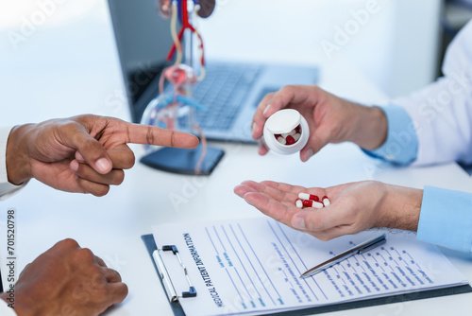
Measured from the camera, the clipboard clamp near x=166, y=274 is 117.3 cm away.
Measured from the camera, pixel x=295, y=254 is 122.9 cm away.
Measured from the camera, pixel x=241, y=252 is 122.9 cm away.
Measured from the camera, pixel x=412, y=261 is 121.2 cm away.
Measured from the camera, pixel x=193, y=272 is 118.2 cm away.
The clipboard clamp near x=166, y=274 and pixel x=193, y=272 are 4.0 cm apart.
